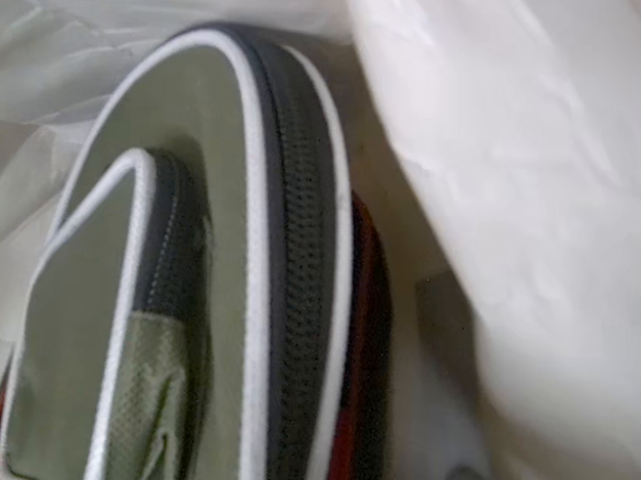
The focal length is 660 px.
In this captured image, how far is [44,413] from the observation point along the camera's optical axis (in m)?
0.175

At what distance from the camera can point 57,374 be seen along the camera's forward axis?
0.565 feet

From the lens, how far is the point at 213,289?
124mm

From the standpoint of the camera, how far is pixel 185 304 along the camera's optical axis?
0.143 m

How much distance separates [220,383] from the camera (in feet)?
0.356

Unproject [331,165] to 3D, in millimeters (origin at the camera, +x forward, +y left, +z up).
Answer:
(110, -1, 12)

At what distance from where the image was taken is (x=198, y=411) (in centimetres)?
14.2

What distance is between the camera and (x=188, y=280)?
0.143 meters

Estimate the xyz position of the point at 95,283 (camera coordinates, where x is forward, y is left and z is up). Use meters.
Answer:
(0.158, 0.056, -0.010)

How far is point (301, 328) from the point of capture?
0.361ft

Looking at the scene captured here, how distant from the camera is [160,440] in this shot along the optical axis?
142mm
